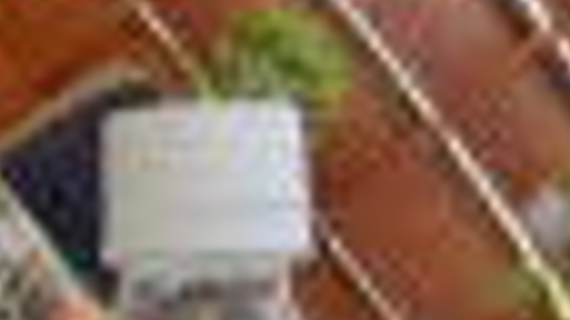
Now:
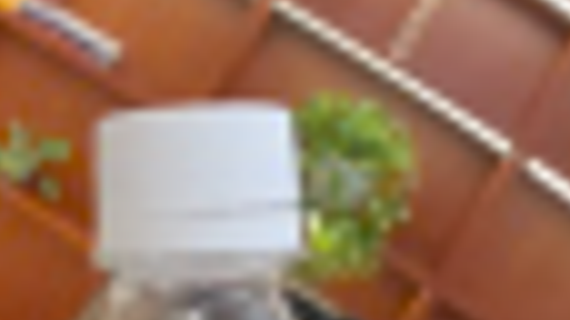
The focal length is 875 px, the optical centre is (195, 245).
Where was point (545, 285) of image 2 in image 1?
[423, 253]
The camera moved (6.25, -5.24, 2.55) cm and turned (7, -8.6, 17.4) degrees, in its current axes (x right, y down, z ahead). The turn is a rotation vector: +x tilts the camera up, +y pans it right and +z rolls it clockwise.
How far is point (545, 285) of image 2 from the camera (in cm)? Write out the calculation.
Match in image 1: (423, 253)
Lens distortion: too large to triangulate
Depth by eye ≈ 240.5 cm
